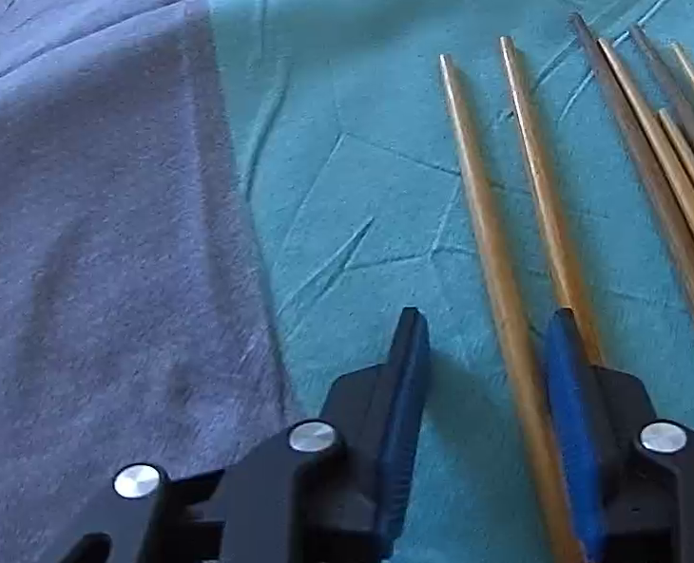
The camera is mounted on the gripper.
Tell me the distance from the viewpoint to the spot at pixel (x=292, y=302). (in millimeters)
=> 135 mm
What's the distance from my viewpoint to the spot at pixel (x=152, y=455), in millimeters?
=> 125 mm
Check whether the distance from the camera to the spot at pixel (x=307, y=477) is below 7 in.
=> yep
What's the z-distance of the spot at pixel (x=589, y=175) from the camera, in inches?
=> 5.4 in
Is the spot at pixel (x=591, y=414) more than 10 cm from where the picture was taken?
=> nope
